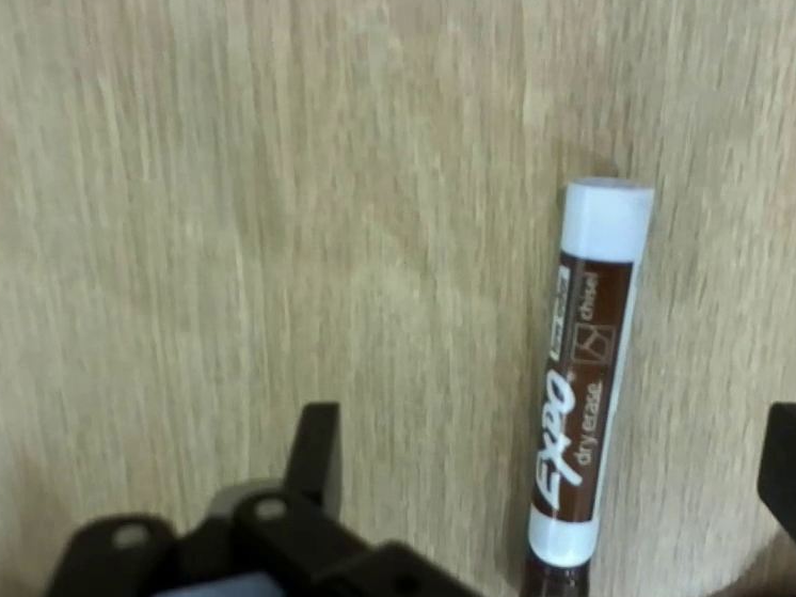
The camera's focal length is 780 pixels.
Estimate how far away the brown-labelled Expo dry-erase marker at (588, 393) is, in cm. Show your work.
Actual size ≈ 1.6 cm
Endpoints: (543, 388), (616, 397)
Size in the image = √((616 - 543)² + (397 - 388)²) = 74 px
Depth = focal length × actual size / size in the image = 780 × 1.6 / 74 = 16.9 cm
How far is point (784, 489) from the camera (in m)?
0.151
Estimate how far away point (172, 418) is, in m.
0.198
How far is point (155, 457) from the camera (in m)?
0.202
